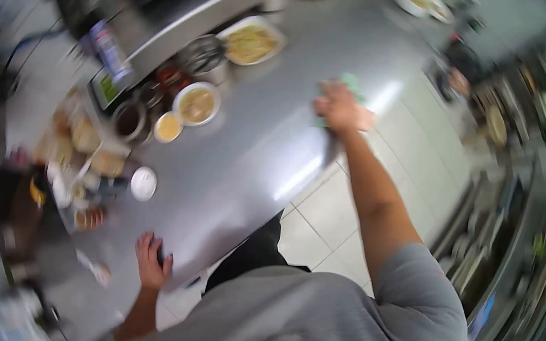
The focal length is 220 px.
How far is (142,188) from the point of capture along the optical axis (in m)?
0.481

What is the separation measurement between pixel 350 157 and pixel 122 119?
54.1 centimetres

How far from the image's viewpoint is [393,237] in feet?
0.838

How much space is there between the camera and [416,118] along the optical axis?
1.476 m

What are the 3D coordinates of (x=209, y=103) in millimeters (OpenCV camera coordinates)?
(-149, -156, 481)

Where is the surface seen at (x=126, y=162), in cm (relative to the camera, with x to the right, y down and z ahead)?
(-39.6, -1.7, 49.6)

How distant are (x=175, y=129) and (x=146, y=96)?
111 mm

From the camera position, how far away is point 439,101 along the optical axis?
142.7 centimetres

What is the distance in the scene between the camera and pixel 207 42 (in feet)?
1.549

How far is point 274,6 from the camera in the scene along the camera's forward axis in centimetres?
55.9

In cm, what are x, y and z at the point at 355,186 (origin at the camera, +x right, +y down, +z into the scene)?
(15.8, 3.2, 39.7)

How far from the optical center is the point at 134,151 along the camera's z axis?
0.496 m

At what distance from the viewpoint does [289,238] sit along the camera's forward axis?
1329 millimetres

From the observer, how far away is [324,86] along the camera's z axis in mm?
532
